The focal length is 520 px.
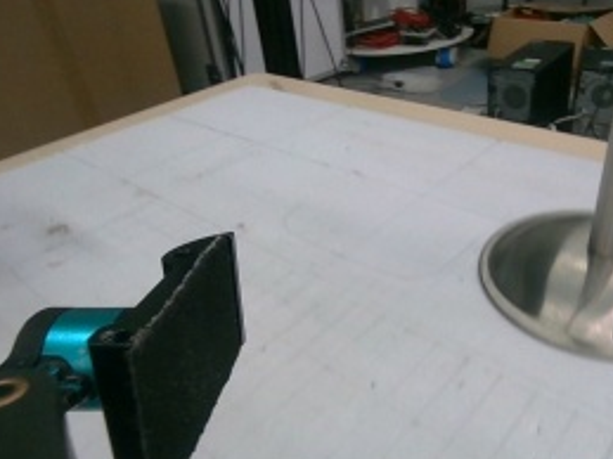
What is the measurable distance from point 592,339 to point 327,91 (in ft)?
1.66

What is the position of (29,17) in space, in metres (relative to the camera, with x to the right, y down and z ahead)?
(-0.863, -0.668, 1.767)

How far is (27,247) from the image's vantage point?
1.423ft

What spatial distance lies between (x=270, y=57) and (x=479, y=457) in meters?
1.51

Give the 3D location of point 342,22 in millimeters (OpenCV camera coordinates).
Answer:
(193, -1077, 2703)

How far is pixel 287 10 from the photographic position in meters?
1.54

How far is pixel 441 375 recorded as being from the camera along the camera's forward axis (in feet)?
0.84

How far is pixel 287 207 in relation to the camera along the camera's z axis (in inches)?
16.83

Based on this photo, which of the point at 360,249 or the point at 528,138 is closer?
the point at 360,249

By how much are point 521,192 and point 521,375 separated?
189 millimetres

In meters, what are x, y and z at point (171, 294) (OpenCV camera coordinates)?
(-0.019, 0.010, 0.079)

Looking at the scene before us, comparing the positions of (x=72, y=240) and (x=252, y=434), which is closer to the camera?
(x=252, y=434)

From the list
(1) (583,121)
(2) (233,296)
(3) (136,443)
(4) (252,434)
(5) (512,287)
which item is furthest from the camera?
(1) (583,121)

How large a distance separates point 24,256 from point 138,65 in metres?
1.76

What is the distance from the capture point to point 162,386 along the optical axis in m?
0.07

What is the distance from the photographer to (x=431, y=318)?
29.2 centimetres

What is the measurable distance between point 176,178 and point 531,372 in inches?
14.50

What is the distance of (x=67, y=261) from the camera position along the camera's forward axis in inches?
16.00

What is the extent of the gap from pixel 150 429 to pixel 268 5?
5.174ft

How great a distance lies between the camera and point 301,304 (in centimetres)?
32.2

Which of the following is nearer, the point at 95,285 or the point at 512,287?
the point at 512,287

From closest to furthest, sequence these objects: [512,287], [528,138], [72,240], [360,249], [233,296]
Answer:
[233,296] → [512,287] → [360,249] → [72,240] → [528,138]

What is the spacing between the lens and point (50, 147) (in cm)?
67.5
